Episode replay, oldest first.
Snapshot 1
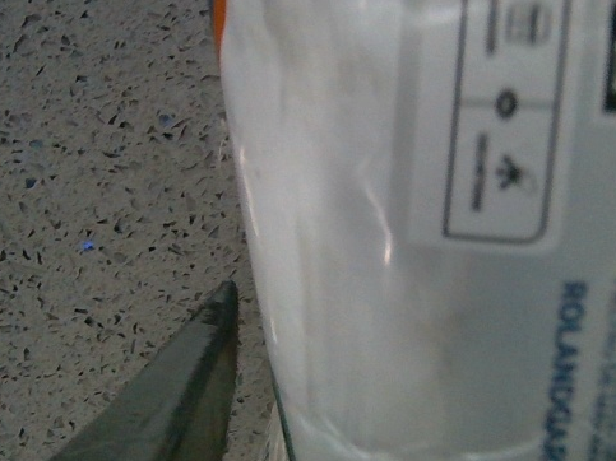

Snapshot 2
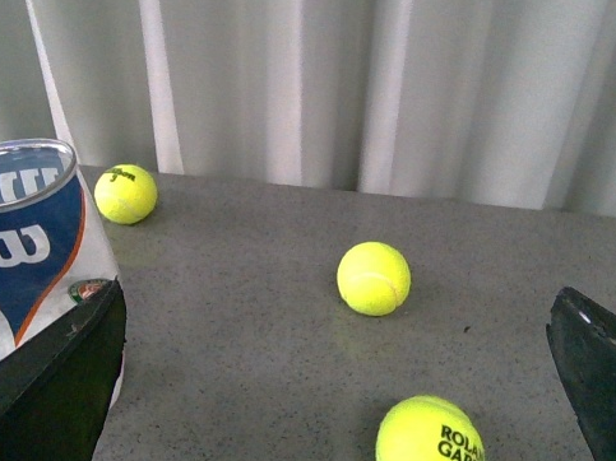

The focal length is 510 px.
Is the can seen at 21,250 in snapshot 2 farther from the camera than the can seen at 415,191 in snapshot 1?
Yes
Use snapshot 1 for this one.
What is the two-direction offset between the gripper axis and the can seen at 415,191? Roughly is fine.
Right: 6 millimeters and up: 42 millimeters
